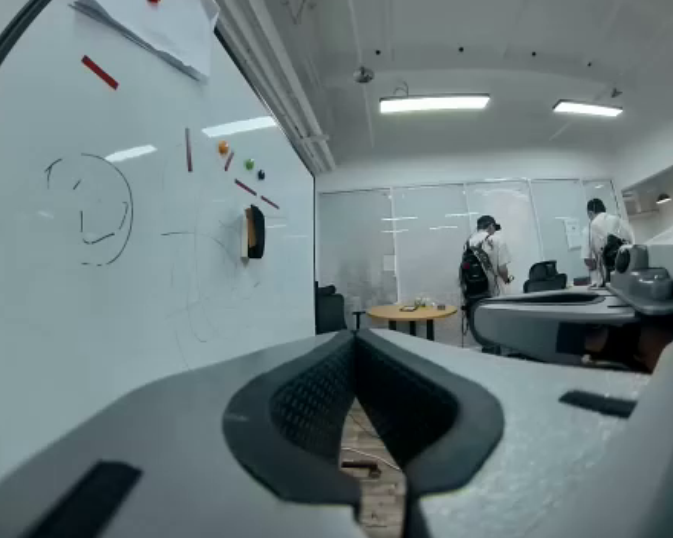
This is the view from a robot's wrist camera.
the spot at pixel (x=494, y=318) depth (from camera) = 12 centimeters
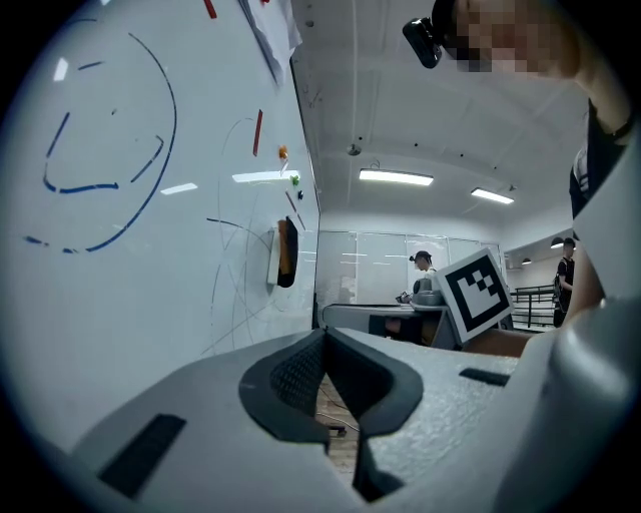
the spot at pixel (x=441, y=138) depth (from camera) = 194 centimeters
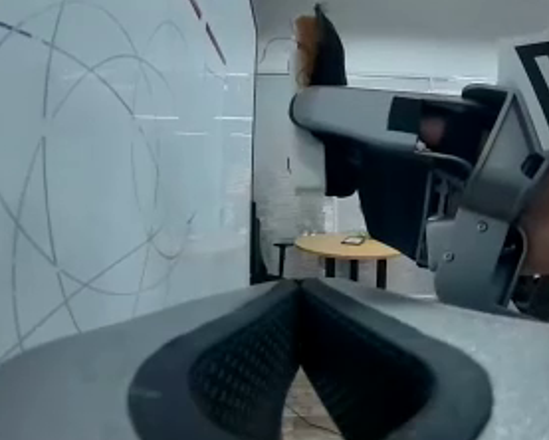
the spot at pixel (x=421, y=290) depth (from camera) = 320 centimeters
